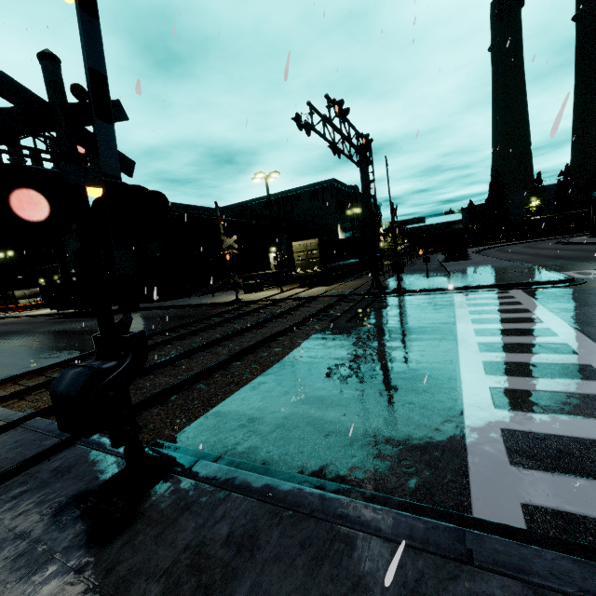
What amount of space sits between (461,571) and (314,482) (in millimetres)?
1764

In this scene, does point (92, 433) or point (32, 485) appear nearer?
point (92, 433)

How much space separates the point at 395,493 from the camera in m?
3.50

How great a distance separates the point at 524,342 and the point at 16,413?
1223 cm

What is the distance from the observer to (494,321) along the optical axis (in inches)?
385

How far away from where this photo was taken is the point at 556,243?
45906 millimetres

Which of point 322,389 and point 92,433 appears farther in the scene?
point 322,389

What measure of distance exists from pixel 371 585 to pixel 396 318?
34.1 feet

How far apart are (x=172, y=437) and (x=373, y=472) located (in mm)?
3564

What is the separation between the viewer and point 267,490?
341 centimetres

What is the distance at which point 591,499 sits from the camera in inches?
122

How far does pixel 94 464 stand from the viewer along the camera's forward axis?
4.39 meters

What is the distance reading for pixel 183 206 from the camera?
34.5m

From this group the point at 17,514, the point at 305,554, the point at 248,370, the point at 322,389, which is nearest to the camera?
the point at 305,554

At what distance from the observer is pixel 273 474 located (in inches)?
156

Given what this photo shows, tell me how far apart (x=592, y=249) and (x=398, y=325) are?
1295 inches

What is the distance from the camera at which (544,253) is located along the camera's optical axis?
32.0 m

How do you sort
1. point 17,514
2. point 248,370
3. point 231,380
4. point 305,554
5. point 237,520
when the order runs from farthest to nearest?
1. point 248,370
2. point 231,380
3. point 17,514
4. point 237,520
5. point 305,554

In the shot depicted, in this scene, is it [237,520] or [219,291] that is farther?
[219,291]

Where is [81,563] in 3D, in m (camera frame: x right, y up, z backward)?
(-2.06, -2.53, -2.83)

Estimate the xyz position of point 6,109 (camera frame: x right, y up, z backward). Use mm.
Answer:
(-2960, 1912, -3021)

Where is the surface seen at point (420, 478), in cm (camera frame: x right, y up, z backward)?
(151, -222, -367)

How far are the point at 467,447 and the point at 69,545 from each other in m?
4.82
